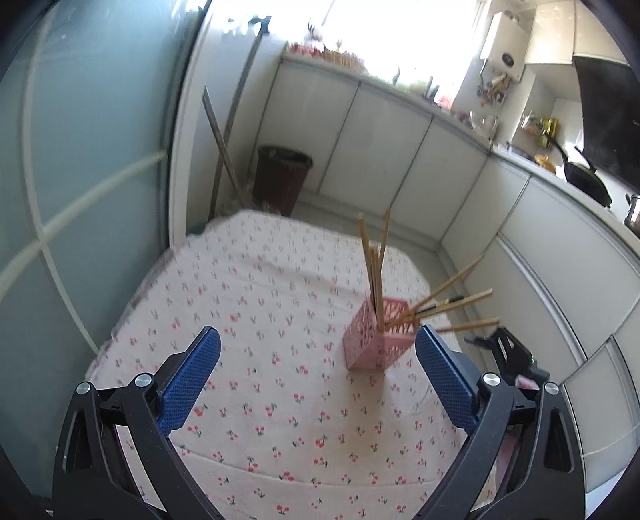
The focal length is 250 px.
Along the depth axis, the point at (261, 131) lies beyond the point at (165, 328) by 82 cm.
The direct distance between the point at (165, 328) and the point at (241, 166) works out to 96 cm.
In this image, the depth of the point at (314, 468) is roughly 22 cm.
The point at (284, 365) appears at a camera distance of 32 cm.
Looking at the point at (499, 344) and the point at (158, 243), the camera sits closer to the point at (499, 344).
Measured point to point, the point at (499, 344) and the point at (314, 468) are 31 cm apart.
The point at (241, 166) appears at a camera distance of 107 cm.
The estimated distance from the point at (284, 365) to the point at (261, 131) is 116 cm.
